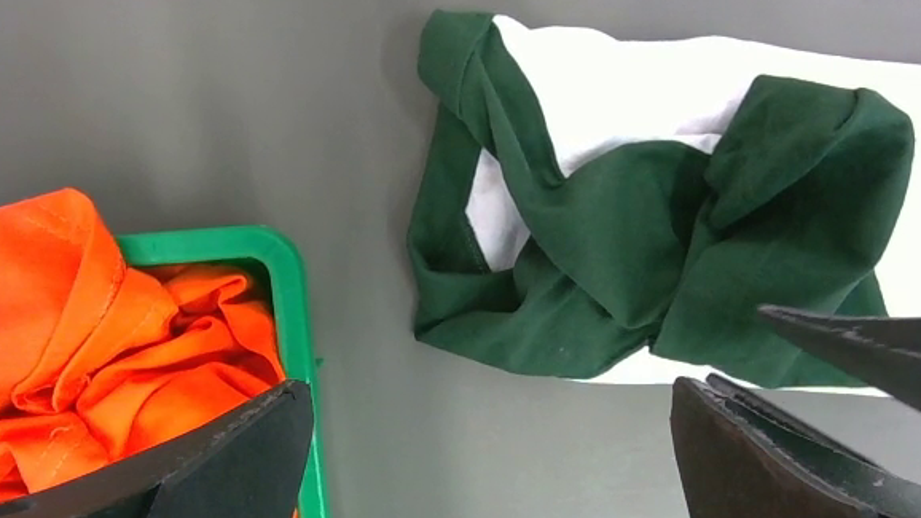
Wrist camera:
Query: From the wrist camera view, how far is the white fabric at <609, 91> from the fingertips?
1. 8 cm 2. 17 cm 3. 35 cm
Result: 2.
